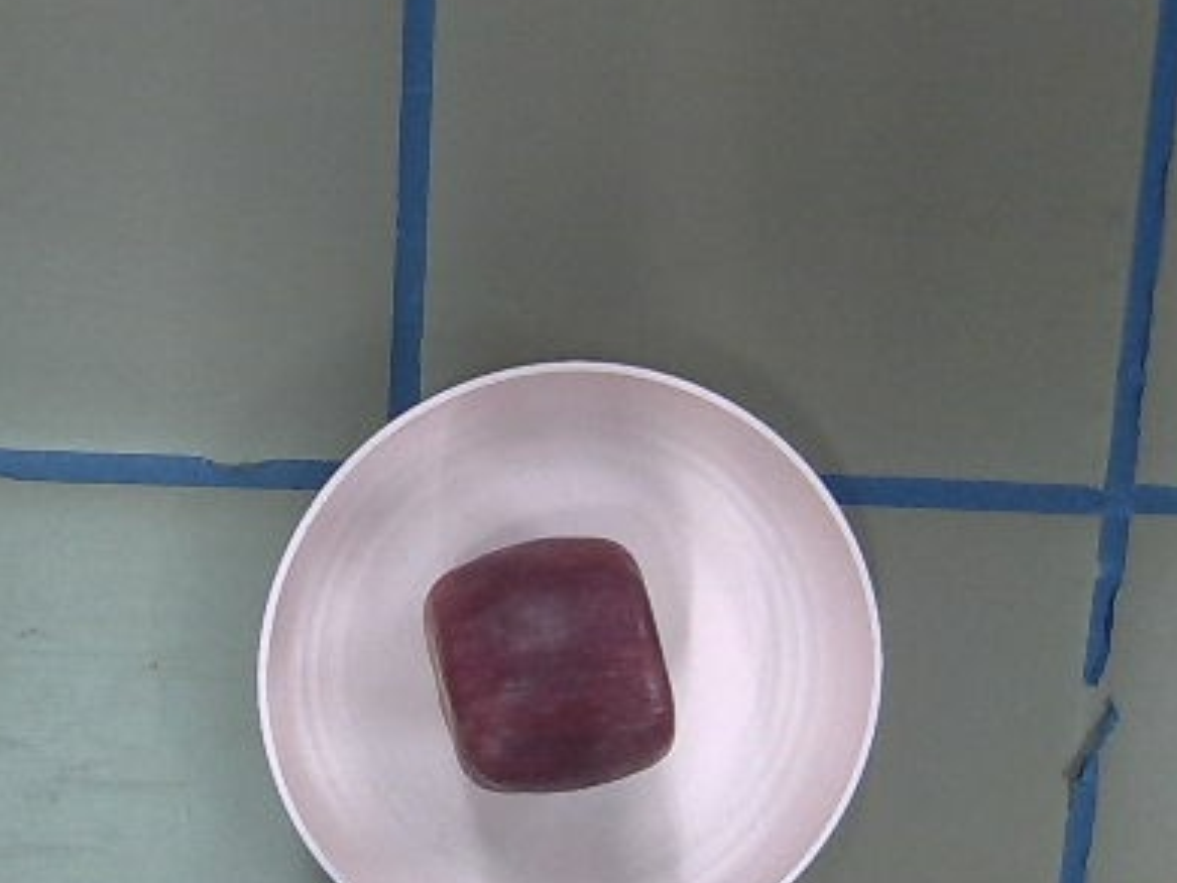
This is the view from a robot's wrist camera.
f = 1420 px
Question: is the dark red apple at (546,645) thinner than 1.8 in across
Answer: No

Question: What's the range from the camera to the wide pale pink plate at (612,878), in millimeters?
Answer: Approximately 469 mm

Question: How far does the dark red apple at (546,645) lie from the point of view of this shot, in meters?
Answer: Approximately 0.382 m

